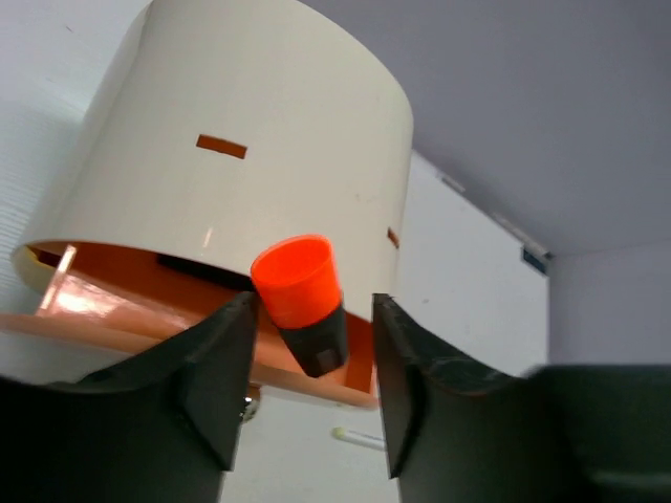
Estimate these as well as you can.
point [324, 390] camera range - 7.7 inches
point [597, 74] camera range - 19.9 inches
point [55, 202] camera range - 7.5 inches
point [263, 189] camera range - 7.5 inches
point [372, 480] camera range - 20.0 inches
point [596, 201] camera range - 29.0 inches
